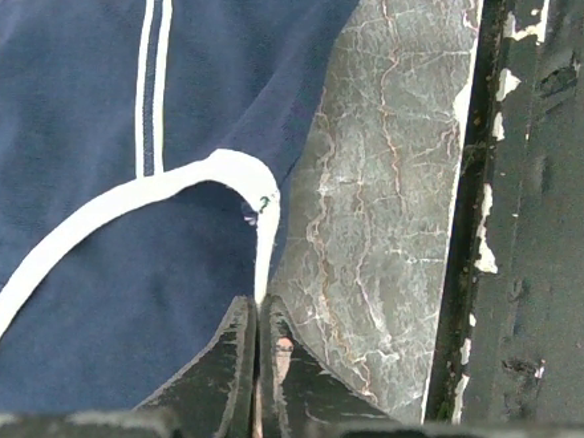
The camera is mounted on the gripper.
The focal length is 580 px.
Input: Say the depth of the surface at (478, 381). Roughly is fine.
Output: 152 millimetres.
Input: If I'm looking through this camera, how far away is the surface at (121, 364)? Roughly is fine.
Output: 177 millimetres.
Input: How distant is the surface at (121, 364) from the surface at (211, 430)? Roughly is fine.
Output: 117 millimetres.
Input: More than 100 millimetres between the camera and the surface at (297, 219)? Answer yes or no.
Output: Yes.
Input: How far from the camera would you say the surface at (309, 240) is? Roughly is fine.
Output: 170 millimetres.
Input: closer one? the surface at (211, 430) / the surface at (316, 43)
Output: The surface at (211, 430).
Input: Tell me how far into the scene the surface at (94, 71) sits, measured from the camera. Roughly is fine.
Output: 195 millimetres.
